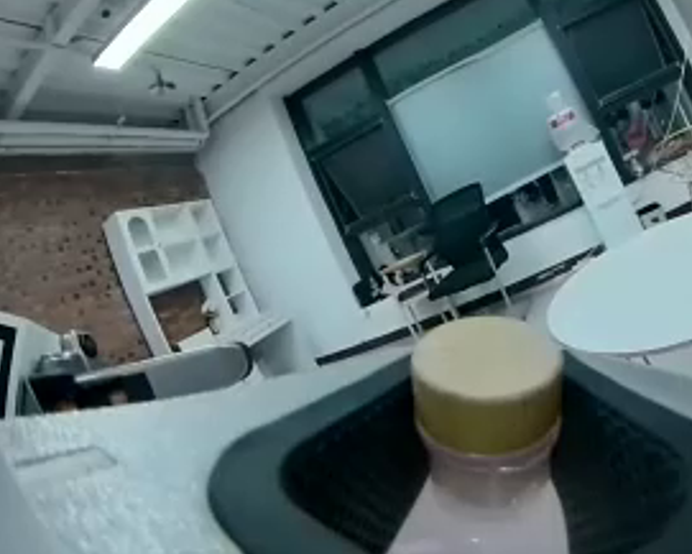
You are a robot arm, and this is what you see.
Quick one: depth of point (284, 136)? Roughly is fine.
366 centimeters.
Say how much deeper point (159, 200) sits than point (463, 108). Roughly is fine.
74 centimeters.
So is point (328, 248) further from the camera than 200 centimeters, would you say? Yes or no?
Yes.
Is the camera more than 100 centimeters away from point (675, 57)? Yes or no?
Yes.
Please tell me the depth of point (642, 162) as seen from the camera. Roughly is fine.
235 centimeters.
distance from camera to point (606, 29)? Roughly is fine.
218 centimeters.
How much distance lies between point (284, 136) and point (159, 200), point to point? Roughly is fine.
133 centimeters.
